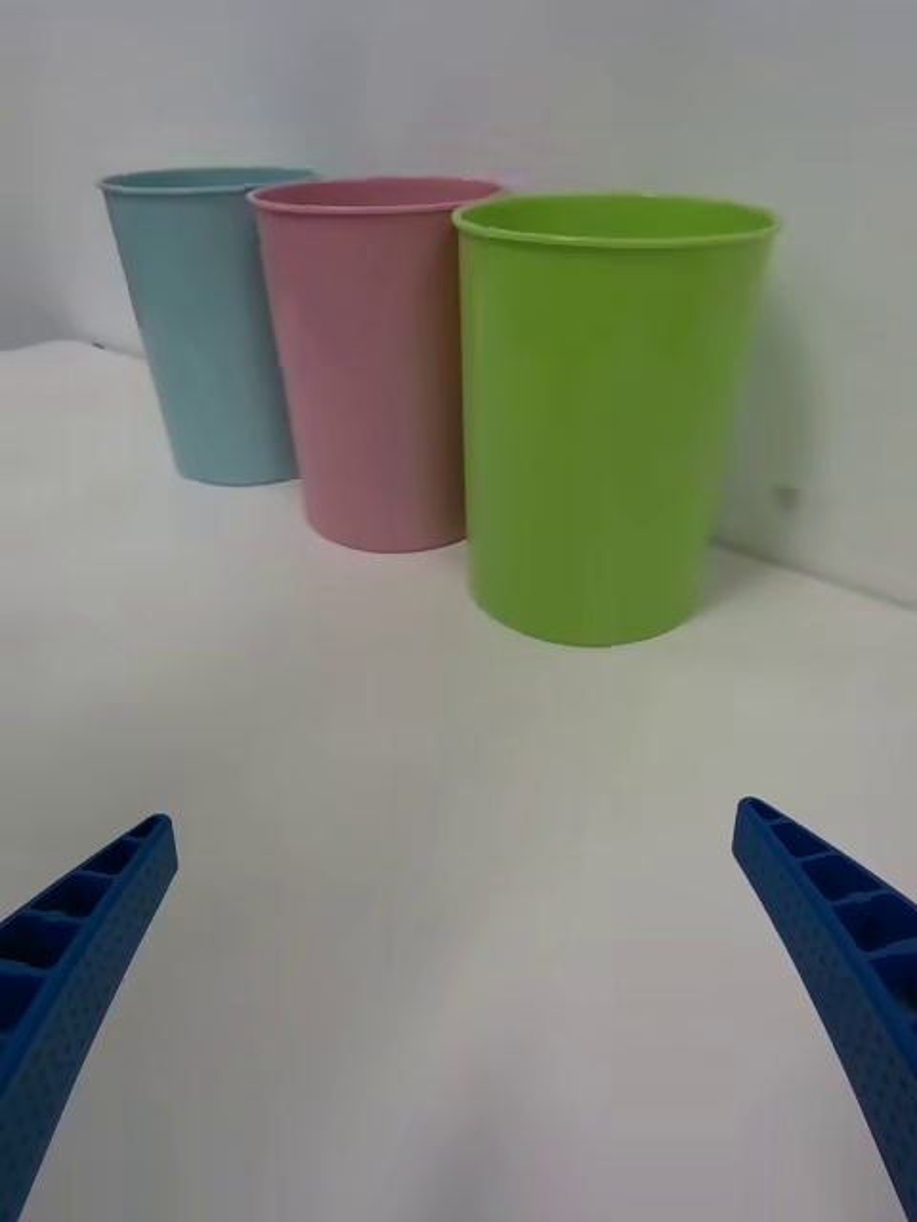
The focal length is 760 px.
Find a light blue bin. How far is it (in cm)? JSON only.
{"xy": [207, 314], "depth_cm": 54.2}
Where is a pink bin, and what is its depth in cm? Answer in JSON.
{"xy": [373, 354], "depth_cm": 45.2}
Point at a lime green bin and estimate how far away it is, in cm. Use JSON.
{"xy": [606, 413], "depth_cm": 36.3}
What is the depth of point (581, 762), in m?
0.371
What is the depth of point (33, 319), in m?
1.033
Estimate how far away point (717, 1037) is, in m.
0.263
